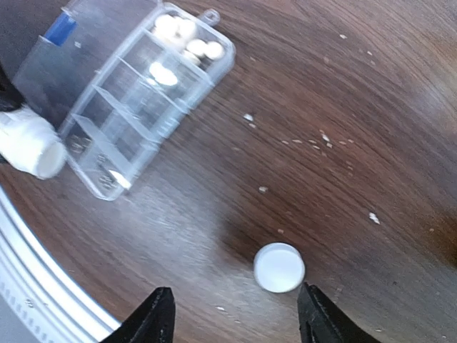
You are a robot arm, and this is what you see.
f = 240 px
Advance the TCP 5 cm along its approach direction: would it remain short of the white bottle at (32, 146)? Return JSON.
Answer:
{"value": false}
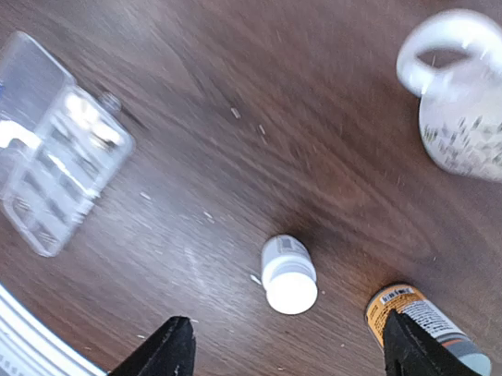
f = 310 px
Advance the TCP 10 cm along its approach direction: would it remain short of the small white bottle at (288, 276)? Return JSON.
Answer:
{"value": false}
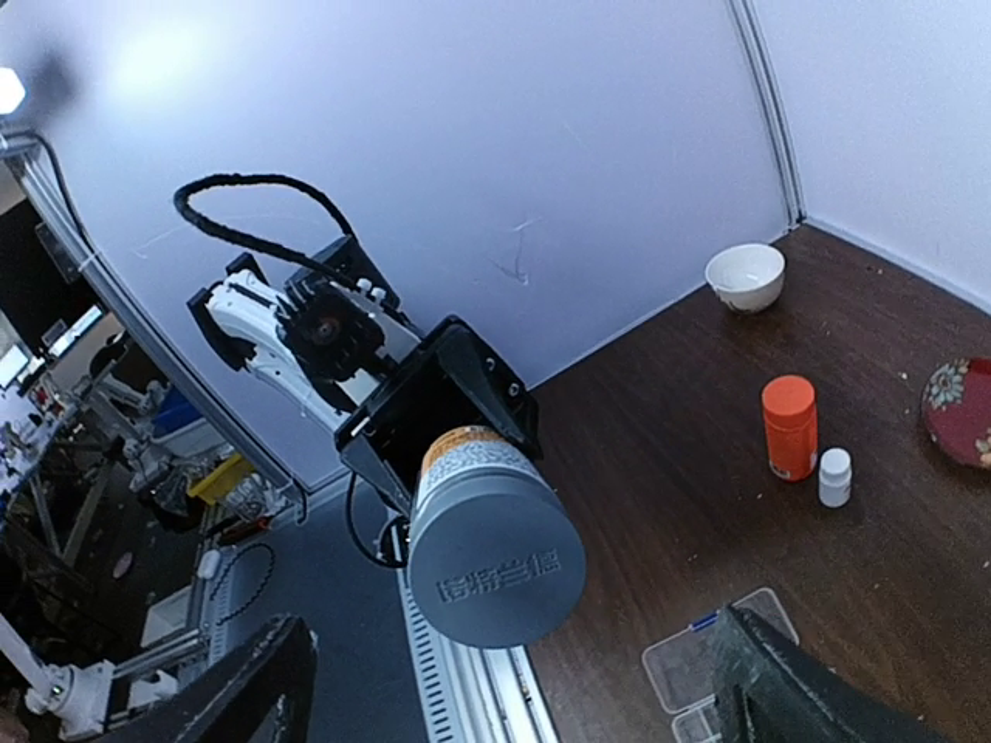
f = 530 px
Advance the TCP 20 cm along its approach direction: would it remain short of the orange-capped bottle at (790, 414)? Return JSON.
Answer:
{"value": true}
